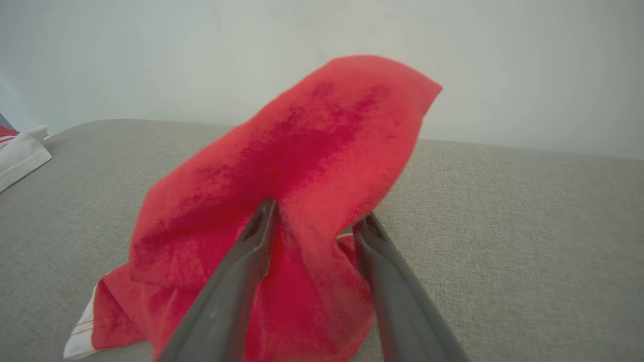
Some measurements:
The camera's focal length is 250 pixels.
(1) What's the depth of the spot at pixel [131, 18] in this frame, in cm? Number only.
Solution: 46.3
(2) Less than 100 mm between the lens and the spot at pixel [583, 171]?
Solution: No.
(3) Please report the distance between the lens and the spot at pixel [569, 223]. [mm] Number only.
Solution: 185
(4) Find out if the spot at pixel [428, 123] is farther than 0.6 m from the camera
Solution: No.
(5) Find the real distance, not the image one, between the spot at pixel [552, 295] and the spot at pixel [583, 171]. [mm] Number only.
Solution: 174
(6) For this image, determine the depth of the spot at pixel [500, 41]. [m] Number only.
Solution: 0.333
